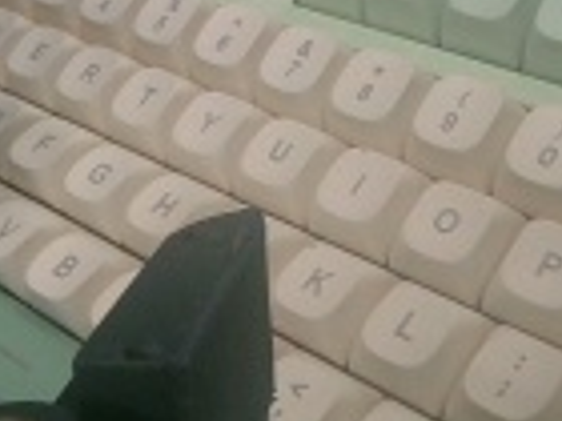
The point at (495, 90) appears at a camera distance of 14.9 centimeters.
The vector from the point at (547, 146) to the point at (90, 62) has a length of 10.6 centimeters.
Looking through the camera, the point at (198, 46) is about 18.7 centimeters away.
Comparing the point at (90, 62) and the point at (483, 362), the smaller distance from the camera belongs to the point at (483, 362).
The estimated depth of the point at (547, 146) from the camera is 13.9 centimeters.
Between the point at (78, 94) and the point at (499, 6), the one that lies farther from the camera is the point at (78, 94).
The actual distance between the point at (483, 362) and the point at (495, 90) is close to 5.0 centimeters.
